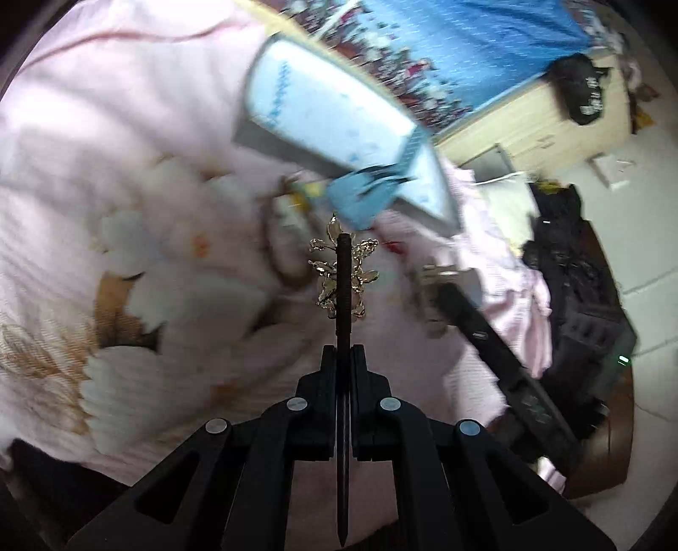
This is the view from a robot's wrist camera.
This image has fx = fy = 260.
> Assess if point (x=444, y=406) is at a larger distance from the camera than point (x=247, y=181). (Y/N)
Y.
> depth from camera for point (x=164, y=454)
A rough figure will do. Spell it out.
One hundred three millimetres.
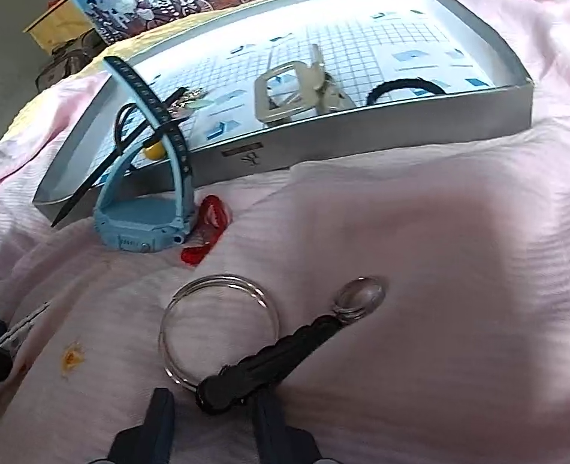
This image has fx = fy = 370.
> Assess if point (x=299, y=341) is at a larger distance from the camera than point (x=464, y=418). (Y/N)
Y.
> depth from camera for point (x=271, y=310)
A rough figure will do. Spell it out.
One hundred thirty-one millimetres.
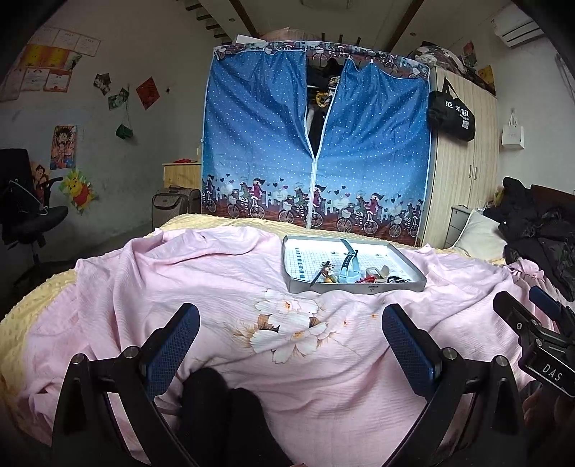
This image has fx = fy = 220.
> Assess if point (x=107, y=283) is at a larger distance from the camera than point (x=386, y=162). (Y/N)
N.
> depth from camera for point (x=330, y=274)
A rough figure will do. Spell it out.
Five hundred twenty-six millimetres.
